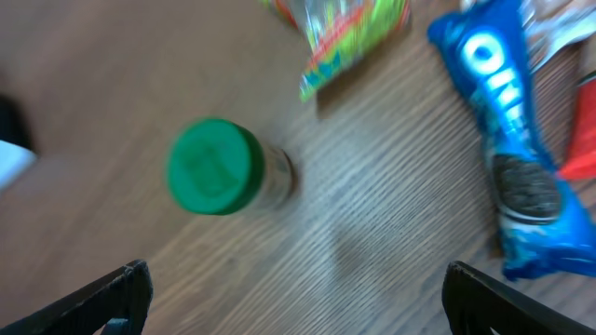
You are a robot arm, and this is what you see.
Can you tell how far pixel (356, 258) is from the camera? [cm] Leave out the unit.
24.1
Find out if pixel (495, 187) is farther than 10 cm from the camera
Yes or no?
yes
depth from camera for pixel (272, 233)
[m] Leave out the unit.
0.266
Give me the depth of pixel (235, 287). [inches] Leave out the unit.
10.6
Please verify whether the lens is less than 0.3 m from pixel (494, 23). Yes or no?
yes
